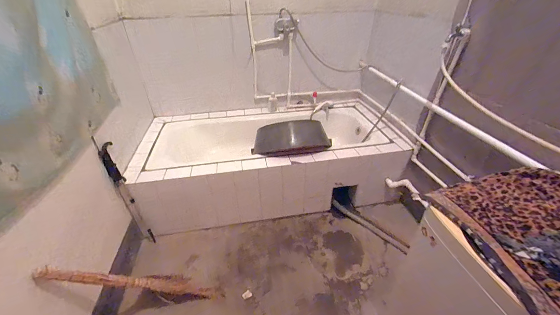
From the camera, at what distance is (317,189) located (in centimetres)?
168.8

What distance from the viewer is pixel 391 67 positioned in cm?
190.5

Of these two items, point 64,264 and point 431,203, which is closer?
point 431,203

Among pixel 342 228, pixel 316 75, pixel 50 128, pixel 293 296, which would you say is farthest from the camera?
pixel 316 75

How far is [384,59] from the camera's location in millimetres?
1982

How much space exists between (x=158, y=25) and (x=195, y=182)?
1.161 meters

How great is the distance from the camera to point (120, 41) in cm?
169.2

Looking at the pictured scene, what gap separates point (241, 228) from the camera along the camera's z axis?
5.572 ft

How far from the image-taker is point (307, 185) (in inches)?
65.34

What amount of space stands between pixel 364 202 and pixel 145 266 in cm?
156.1

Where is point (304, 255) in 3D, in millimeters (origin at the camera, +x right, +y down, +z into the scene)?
(154, 621, 1549)

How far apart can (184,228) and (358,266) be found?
3.740 ft

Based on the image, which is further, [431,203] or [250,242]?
[250,242]

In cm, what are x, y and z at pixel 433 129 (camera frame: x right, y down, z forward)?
(91.5, -16.6, 145.7)

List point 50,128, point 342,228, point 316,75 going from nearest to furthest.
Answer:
point 50,128 < point 342,228 < point 316,75

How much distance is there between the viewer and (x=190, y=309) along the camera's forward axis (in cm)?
124.7

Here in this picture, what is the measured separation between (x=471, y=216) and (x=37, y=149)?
1.432 meters

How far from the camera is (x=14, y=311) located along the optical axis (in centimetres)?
75.8

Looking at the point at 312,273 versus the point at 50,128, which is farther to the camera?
the point at 312,273

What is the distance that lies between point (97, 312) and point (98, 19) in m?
1.678

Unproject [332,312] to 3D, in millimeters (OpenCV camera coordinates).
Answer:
(279, 830, 1312)

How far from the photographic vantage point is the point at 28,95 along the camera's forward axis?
33.40 inches

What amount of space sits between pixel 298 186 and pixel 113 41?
1.599 metres
